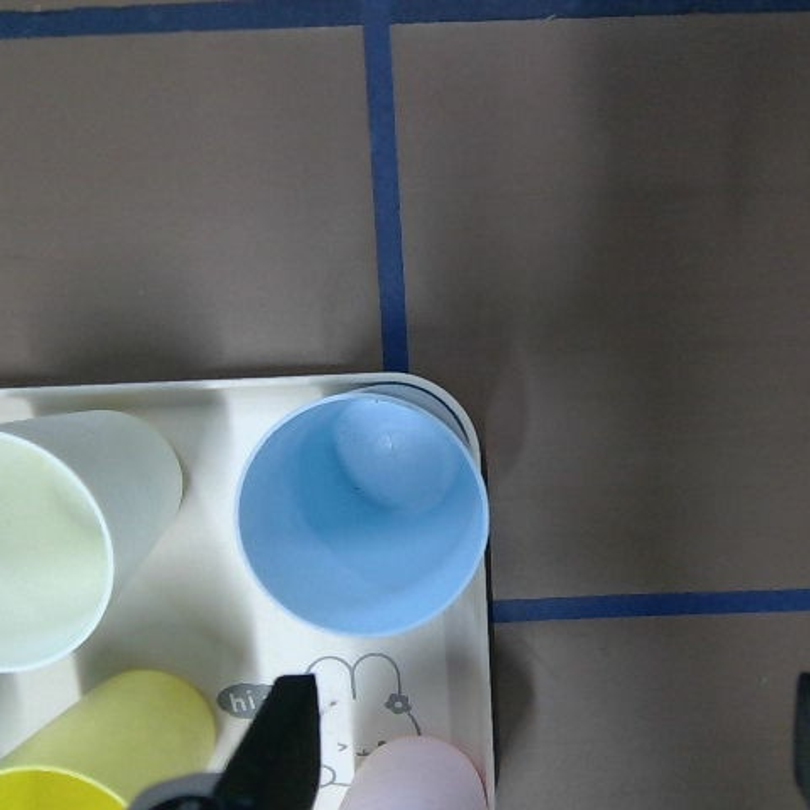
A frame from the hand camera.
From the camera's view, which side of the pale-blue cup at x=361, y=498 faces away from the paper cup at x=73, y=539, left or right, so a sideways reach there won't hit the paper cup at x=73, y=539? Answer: right
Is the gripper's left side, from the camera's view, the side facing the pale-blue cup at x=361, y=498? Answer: yes
